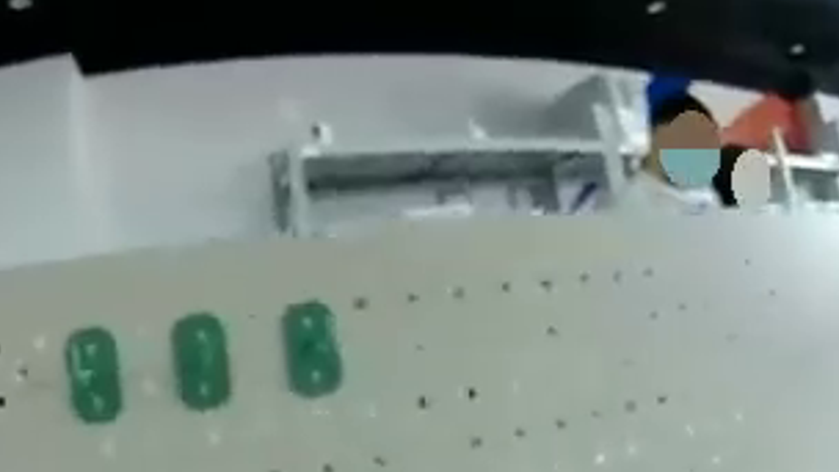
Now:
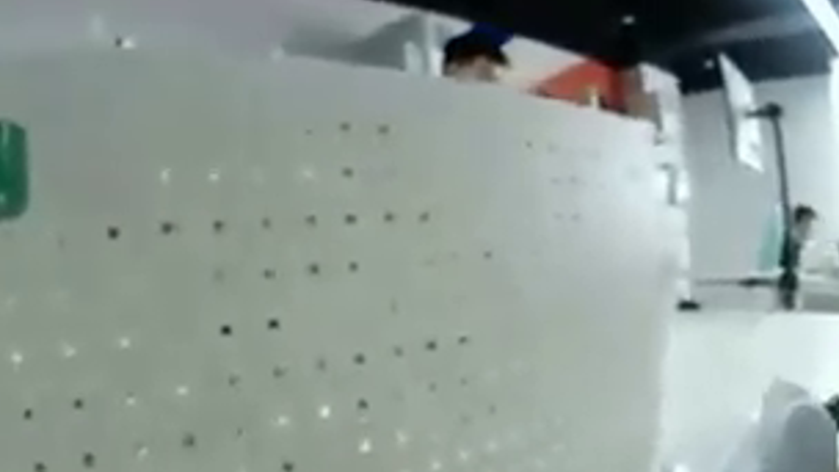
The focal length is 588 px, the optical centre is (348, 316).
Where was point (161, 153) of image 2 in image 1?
[457, 318]
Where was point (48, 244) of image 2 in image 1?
[359, 411]
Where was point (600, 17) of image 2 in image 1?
[770, 51]
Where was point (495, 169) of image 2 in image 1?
[737, 288]
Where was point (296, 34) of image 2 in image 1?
[485, 105]
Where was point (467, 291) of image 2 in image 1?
[719, 410]
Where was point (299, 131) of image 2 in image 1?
[574, 281]
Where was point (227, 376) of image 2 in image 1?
out of view
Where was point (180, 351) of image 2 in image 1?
out of view
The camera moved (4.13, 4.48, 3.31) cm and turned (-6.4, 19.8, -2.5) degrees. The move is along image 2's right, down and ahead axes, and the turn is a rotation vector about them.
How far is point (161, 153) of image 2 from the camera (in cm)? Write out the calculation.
Same point in image 1: (457, 318)
Lens distortion: too large to triangulate
Depth by eye ≈ 26.1 cm
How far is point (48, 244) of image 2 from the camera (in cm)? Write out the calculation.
Same point in image 1: (359, 411)
Lens distortion: too large to triangulate
Depth by eye ≈ 23.6 cm
